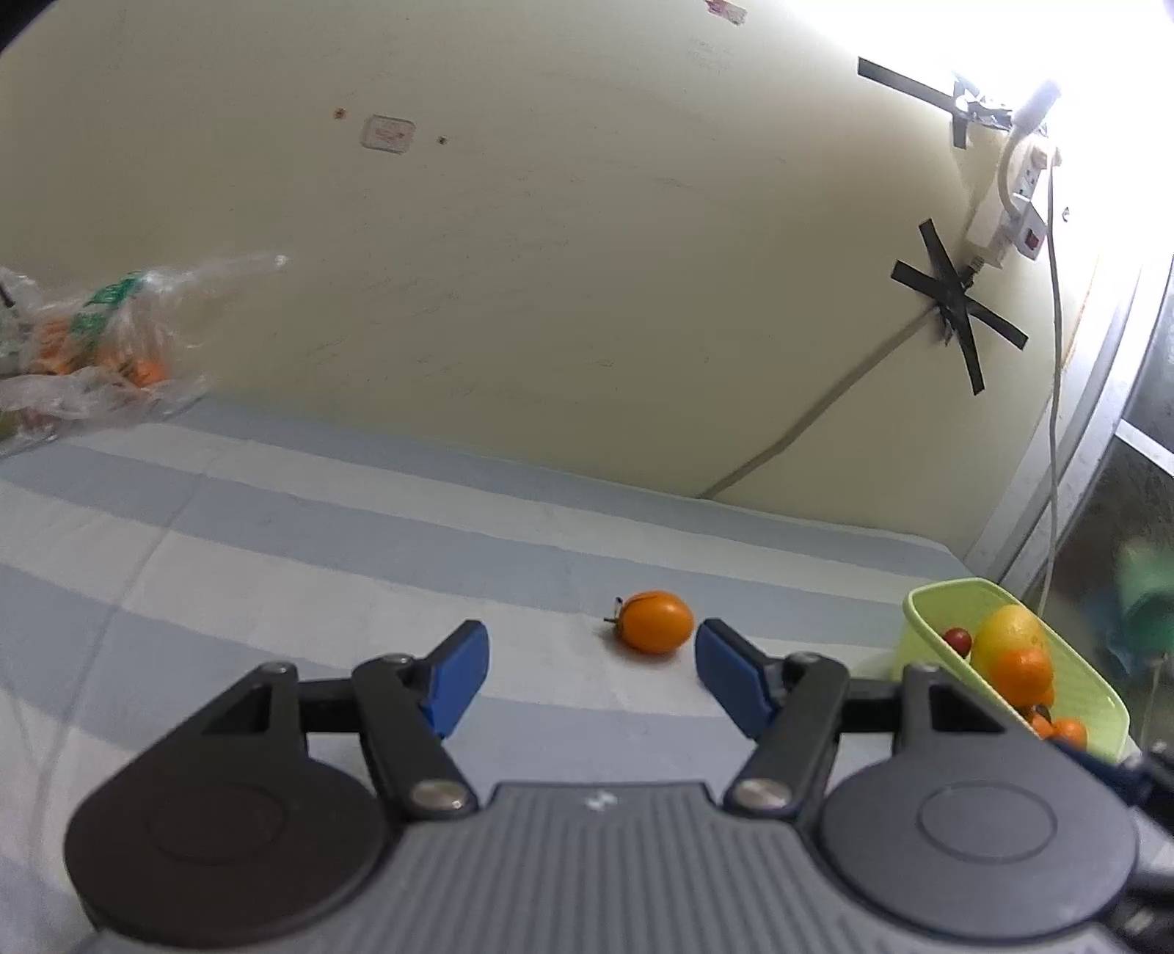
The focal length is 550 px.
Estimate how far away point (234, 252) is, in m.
0.29
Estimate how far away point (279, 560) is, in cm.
22.5
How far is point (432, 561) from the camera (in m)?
0.27
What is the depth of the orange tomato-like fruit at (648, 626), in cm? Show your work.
Real size ≈ 3.2 cm
Endpoints: (635, 652), (667, 591)
Size in the image = √((667 - 635)² + (652 - 591)²) = 69 px
Distance from the camera = focal length × real size / size in the image = 550 × 3.2 / 69 = 25.5 cm
